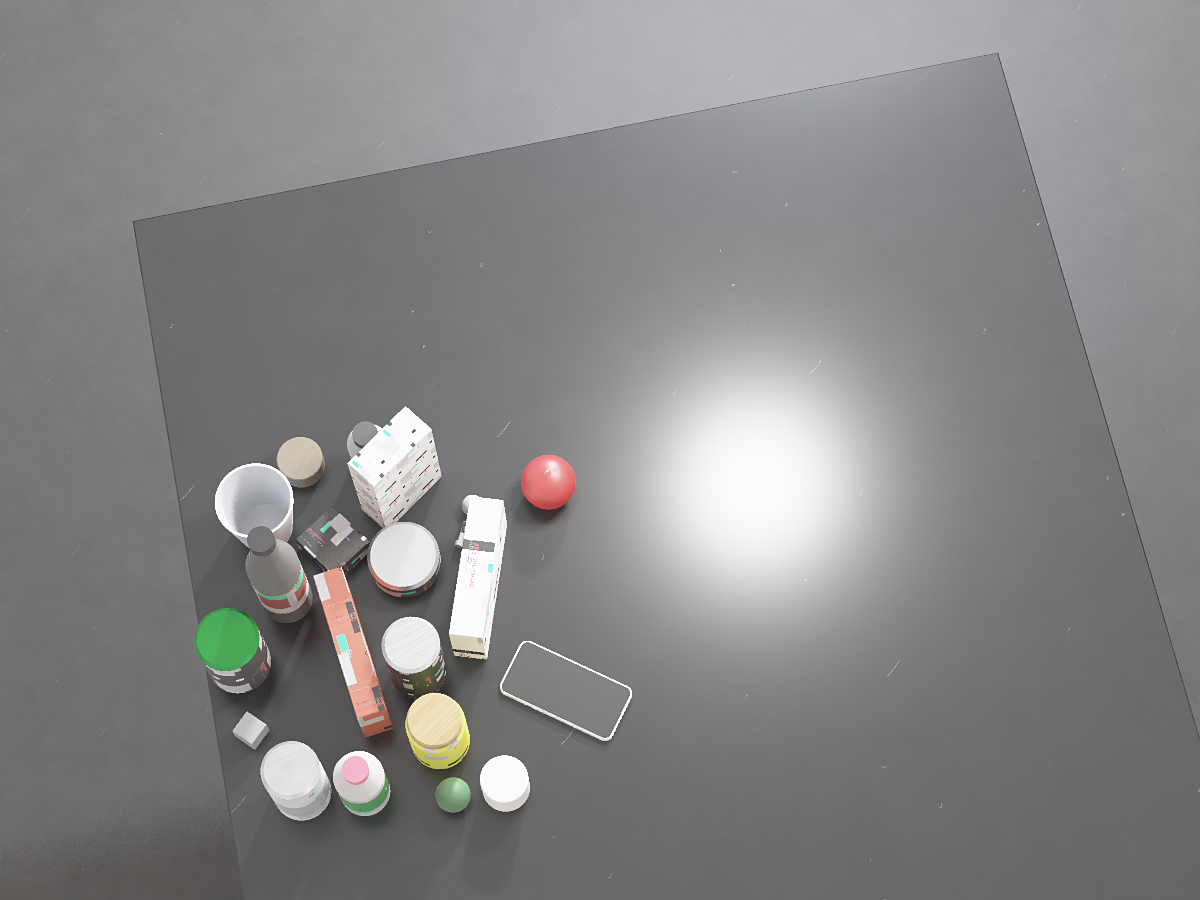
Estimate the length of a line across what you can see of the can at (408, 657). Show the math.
Real size ≈ 6.4 cm
Edge pixels: (386, 664), (441, 648)
Size in pixels = √((441 - 386)² + (664 - 648)²) = 57 px
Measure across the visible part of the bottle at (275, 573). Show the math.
Real size ≈ 5.8 cm
Edge pixels: (252, 584), (300, 563)
Size in pixels = √((300 - 252)² + (584 - 563)²) = 52 px
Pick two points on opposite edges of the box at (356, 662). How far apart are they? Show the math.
Real size ≈ 19.3 cm
Edge pixels: (327, 571), (378, 732)
Size in pixels = √((378 - 327)² + (732 - 571)²) = 169 px
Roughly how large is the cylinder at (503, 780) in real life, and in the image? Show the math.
Real size ≈ 6.2 cm
Edge pixels: (499, 756), (510, 810)
Size in pixels = √((510 - 499)² + (810 - 756)²) = 55 px
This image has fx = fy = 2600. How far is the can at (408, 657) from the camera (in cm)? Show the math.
Depth = focal length · real size / size in pixels = 2600 · 6.4 / 57 = 291.9 cm
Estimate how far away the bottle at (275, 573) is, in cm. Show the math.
Depth = focal length · real size / size in pixels = 2600 · 5.8 / 52 = 290.0 cm
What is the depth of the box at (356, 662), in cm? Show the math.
Depth = focal length · real size / size in pixels = 2600 · 19.3 / 169 = 296.9 cm
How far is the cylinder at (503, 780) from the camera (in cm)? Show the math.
Depth = focal length · real size / size in pixels = 2600 · 6.2 / 55 = 293.1 cm
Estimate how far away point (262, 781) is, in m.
2.874
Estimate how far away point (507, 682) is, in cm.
302.2
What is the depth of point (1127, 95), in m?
4.019
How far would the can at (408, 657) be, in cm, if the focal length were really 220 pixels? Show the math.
Depth = focal length · real size / size in pixels = 220 · 6.4 / 57 = 24.7 cm
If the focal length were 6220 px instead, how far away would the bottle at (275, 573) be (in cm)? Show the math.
Depth = focal length · real size / size in pixels = 6220 · 5.8 / 52 = 693.8 cm
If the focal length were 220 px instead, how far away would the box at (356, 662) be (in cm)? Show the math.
Depth = focal length · real size / size in pixels = 220 · 19.3 / 169 = 25.1 cm
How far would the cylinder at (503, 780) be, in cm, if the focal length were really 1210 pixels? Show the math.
Depth = focal length · real size / size in pixels = 1210 · 6.2 / 55 = 136.4 cm
